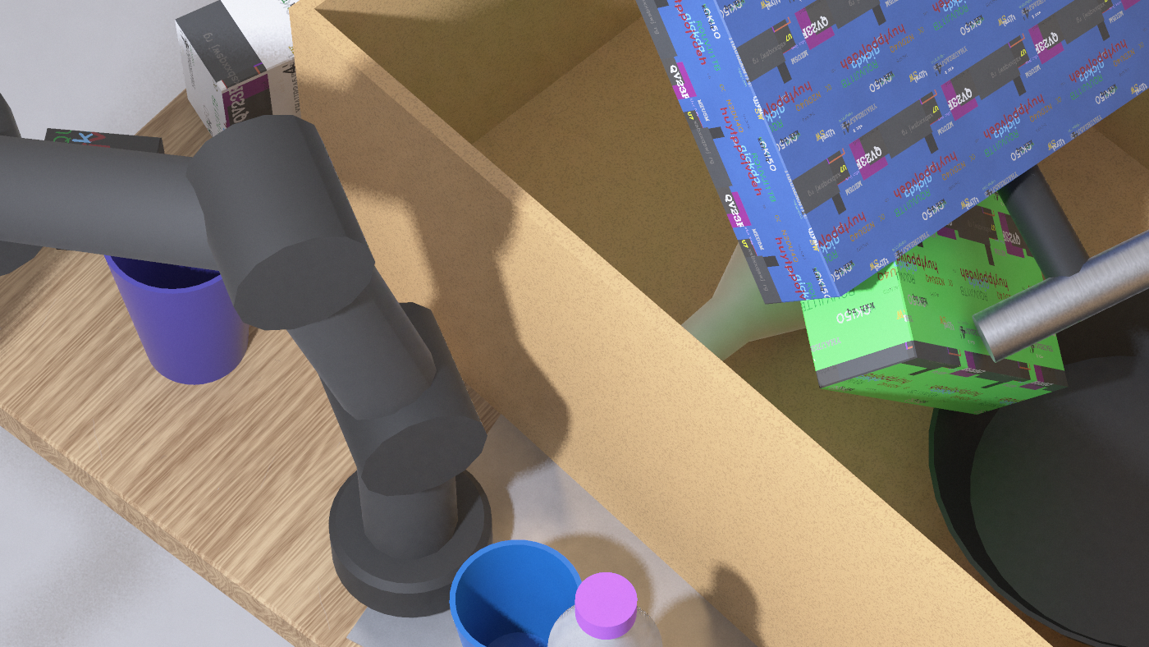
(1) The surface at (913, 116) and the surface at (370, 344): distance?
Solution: 1.0 feet.
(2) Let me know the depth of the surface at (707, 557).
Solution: 5.6 feet.
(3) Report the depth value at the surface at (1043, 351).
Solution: 5.6 feet.
